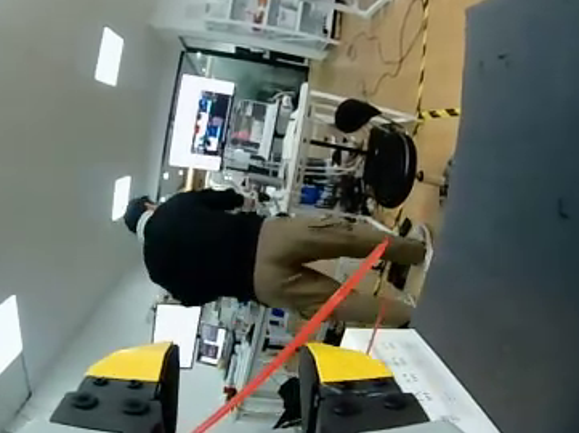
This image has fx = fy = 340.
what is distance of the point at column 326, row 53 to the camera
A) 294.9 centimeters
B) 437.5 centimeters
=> B) 437.5 centimeters
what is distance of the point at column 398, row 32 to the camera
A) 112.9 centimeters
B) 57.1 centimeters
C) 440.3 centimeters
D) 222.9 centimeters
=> D) 222.9 centimeters
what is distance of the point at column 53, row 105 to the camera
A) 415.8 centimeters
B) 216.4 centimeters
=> B) 216.4 centimeters
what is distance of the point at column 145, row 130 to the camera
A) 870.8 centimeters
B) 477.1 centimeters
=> B) 477.1 centimeters
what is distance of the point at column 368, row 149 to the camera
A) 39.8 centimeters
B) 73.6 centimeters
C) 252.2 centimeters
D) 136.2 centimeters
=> C) 252.2 centimeters
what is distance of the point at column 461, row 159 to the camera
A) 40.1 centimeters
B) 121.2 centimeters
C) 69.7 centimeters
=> A) 40.1 centimeters
